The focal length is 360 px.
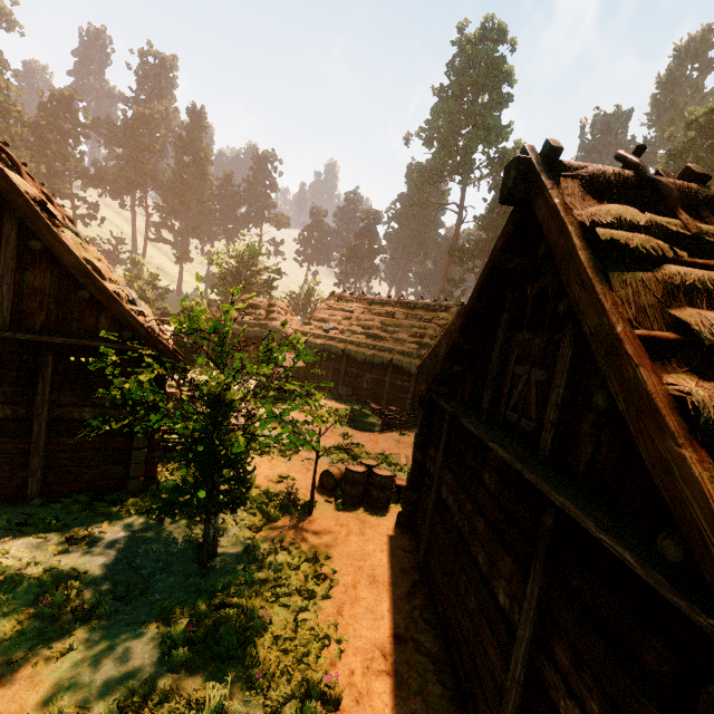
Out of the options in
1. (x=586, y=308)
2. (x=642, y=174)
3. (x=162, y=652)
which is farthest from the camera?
(x=162, y=652)

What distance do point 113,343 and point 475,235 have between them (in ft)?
244

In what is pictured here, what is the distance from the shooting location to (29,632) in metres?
5.12

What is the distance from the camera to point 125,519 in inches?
312

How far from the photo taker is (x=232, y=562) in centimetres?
734

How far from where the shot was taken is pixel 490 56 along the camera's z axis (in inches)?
2064

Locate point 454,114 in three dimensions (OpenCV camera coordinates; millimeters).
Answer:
(15945, -39634, 58312)

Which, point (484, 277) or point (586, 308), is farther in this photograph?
point (484, 277)

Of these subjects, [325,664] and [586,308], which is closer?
[586,308]

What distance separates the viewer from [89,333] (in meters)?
8.42

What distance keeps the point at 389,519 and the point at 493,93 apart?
201 ft

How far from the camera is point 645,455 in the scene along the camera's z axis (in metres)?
2.53

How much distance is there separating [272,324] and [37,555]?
76.9 feet

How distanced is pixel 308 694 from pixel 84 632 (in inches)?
136

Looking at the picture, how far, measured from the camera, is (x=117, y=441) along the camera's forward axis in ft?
28.7

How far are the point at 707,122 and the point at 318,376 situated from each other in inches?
2108

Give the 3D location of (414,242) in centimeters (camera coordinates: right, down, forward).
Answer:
(1169, -2326, 7262)

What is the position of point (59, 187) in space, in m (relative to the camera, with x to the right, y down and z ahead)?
(-41.54, -23.61, 49.88)

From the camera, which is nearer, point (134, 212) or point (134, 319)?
point (134, 319)

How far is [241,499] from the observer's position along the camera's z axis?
23.2 feet

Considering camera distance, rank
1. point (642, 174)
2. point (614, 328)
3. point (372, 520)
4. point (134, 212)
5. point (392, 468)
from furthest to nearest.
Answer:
point (134, 212), point (392, 468), point (372, 520), point (642, 174), point (614, 328)

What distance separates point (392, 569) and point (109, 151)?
82.5 metres

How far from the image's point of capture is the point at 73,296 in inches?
321
